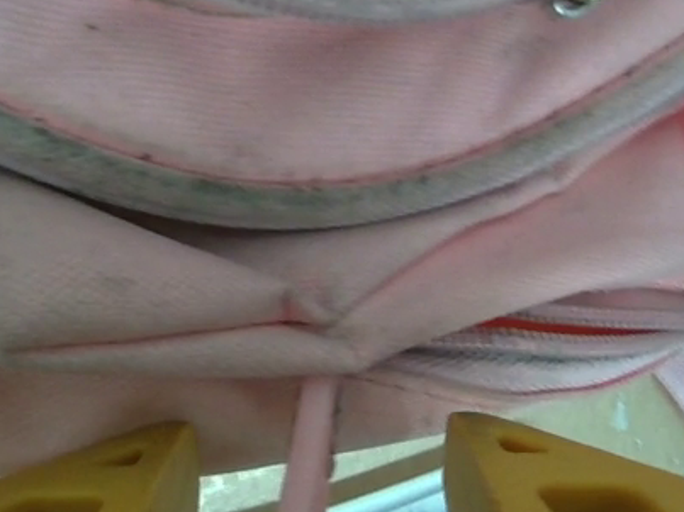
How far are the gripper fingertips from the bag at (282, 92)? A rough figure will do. about 5 cm
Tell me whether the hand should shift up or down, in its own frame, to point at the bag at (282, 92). up
